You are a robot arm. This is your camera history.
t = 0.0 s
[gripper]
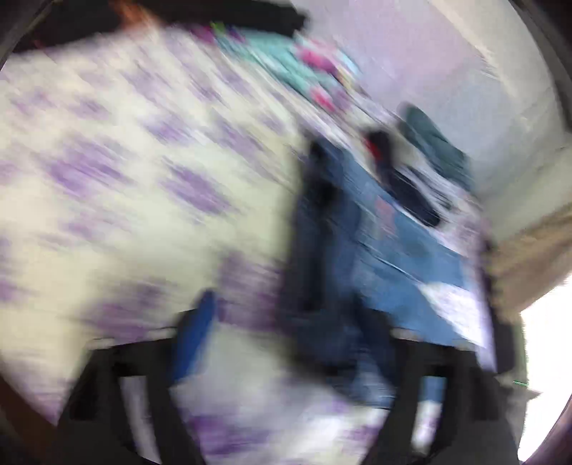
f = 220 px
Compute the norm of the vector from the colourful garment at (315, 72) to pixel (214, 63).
About 216 millimeters.

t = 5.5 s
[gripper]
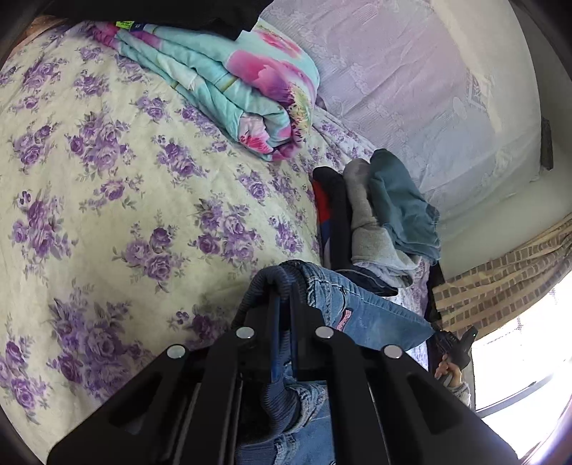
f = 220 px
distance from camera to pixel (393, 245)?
Maybe 335 millimeters.

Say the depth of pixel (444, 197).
Looks like 769 millimeters.

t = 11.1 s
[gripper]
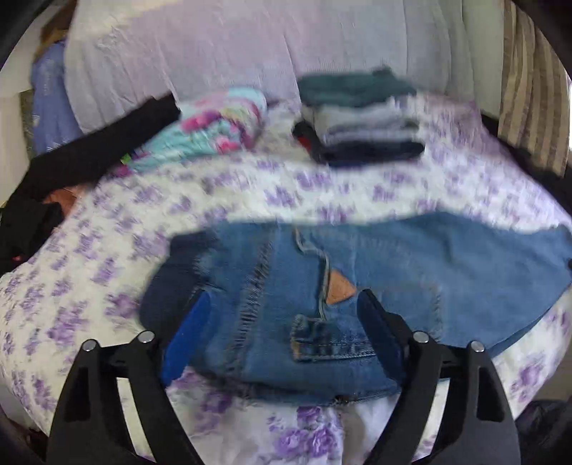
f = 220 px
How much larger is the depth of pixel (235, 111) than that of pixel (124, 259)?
Pixel (235, 111) is 212 millimeters farther back.

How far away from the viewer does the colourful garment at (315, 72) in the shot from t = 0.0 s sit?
Looks like 376 millimeters.

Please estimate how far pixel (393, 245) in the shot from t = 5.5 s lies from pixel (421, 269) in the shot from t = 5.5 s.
Just about 738 millimeters.

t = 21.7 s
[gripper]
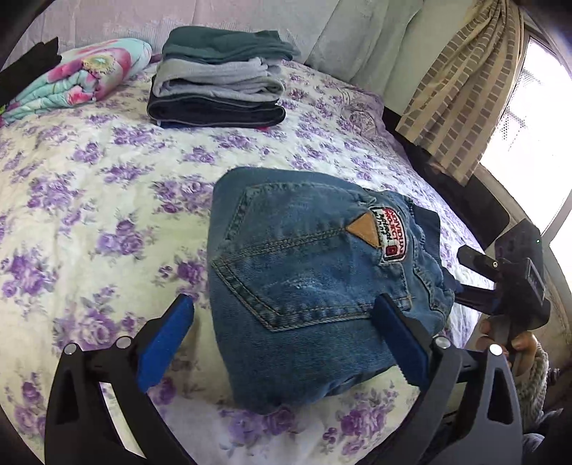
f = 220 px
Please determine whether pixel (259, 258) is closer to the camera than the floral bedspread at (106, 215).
Yep

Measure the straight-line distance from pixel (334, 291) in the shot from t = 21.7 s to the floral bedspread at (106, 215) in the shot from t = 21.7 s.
Just about 194 millimeters.

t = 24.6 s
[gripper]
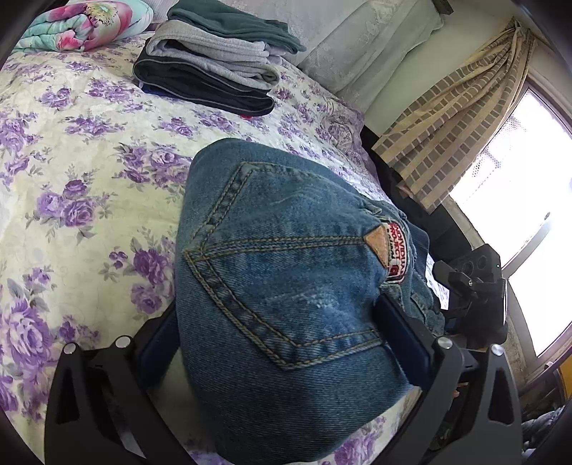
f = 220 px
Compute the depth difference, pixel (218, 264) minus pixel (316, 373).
22 millimeters more distance.

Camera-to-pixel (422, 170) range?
Close to 776 millimeters.

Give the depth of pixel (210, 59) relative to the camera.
Roughly 241 millimeters from the viewpoint.

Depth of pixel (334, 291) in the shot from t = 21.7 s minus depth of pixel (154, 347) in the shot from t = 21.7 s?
47 millimeters more distance.

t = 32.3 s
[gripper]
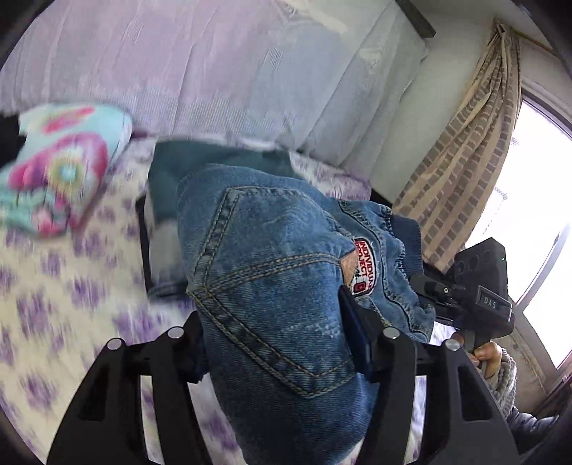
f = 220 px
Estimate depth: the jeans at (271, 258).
92 millimeters, roughly.

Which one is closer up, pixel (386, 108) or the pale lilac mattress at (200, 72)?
That would be the pale lilac mattress at (200, 72).

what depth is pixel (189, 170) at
294 millimeters from the camera.

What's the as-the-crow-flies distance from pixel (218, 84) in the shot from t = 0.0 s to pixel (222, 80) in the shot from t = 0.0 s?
22 millimeters

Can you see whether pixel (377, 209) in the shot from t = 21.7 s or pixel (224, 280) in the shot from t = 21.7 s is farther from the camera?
Pixel (377, 209) in the shot from t = 21.7 s is farther.

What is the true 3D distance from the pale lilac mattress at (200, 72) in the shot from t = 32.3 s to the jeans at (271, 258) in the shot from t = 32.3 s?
About 668 millimeters.

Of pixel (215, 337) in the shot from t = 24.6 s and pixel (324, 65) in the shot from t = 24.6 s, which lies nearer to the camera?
That's pixel (215, 337) in the shot from t = 24.6 s.

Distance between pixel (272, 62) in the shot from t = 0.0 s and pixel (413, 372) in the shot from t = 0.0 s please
The distance is about 535 millimeters.

